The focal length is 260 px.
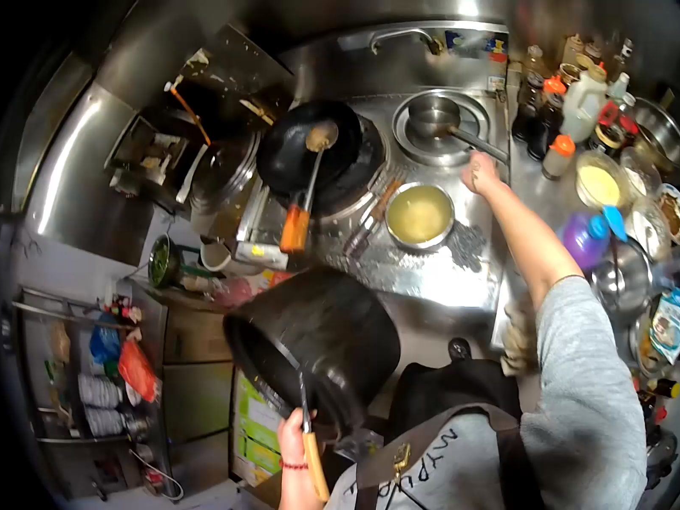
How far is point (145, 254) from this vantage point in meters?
1.742

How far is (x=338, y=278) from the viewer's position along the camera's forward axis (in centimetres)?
33.0

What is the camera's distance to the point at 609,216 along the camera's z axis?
217mm

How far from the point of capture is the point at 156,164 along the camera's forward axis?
1260 millimetres

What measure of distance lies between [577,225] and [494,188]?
0.164 m

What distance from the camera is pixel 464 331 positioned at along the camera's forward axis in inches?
59.26

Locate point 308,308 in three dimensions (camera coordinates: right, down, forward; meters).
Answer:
(-0.034, 0.056, 0.270)

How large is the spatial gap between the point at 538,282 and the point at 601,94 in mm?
585

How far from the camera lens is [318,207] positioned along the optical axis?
2.638 feet

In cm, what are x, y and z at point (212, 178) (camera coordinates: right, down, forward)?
(-72.0, -42.7, 129.9)

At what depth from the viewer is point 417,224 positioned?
0.663 metres

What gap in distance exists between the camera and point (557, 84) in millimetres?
359

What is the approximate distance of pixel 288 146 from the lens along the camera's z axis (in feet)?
2.897

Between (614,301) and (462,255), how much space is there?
442mm

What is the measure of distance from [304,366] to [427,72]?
1137 mm

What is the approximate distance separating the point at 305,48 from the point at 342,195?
2.587ft

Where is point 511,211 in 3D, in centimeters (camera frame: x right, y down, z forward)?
(25.4, -6.9, 32.9)
